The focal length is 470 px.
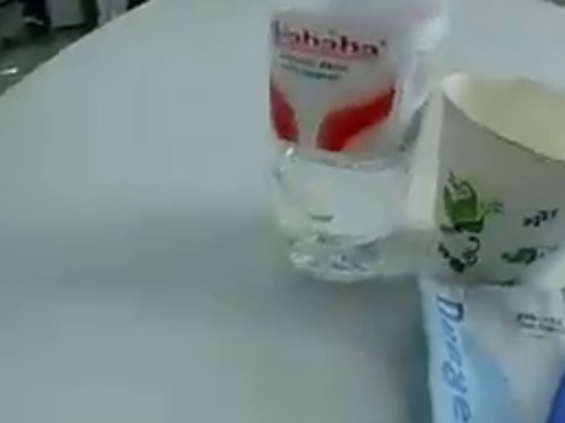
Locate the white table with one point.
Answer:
[29,380]

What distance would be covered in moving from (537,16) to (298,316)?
0.680 meters

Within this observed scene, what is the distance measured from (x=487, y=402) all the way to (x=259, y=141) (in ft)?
0.668

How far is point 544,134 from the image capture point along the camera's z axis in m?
0.155

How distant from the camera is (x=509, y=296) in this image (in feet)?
0.516

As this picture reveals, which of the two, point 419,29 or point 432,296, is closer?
point 419,29

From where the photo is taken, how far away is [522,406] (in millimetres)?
129

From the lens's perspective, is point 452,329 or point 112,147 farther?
point 112,147

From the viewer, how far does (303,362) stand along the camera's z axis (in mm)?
162

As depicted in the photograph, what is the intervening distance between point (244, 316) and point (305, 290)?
0.092 feet

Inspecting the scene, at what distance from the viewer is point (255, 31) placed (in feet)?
1.526

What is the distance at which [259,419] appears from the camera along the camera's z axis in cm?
14.7

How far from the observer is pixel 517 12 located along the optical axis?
614mm

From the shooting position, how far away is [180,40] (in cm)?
46.0

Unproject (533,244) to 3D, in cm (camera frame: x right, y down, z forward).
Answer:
(8.8, 0.9, 14.6)

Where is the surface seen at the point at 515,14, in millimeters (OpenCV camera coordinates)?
(314, -322, 600)

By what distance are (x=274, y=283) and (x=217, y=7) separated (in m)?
0.481

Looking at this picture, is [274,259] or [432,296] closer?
[432,296]
